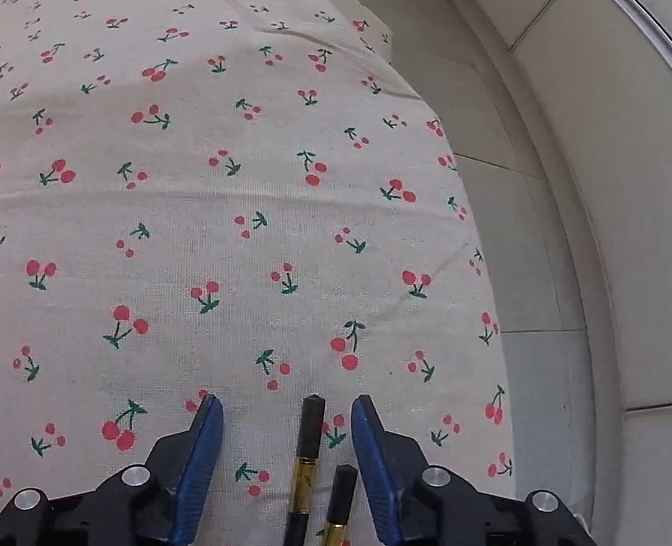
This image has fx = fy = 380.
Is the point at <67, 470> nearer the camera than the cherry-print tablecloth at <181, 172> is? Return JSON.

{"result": true}

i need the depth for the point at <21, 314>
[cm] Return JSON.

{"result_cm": 10.0}

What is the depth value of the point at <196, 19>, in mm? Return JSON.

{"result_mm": 165}

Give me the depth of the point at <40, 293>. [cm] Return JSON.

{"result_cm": 10.5}

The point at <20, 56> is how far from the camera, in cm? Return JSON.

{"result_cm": 12.6}

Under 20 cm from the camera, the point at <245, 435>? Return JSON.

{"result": true}

